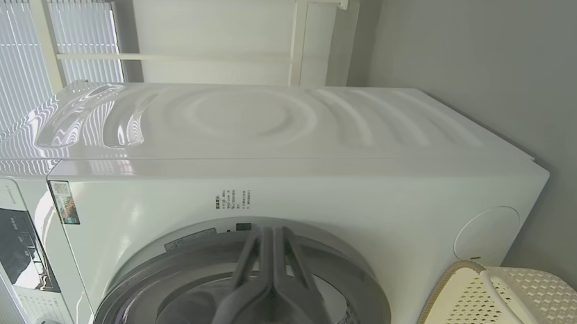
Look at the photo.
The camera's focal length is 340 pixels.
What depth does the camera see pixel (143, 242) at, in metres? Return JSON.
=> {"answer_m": 0.446}
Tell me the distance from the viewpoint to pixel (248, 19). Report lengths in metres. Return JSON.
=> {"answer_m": 1.251}
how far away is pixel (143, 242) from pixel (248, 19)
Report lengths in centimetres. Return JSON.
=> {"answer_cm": 100.8}
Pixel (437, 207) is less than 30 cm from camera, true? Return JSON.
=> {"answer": false}
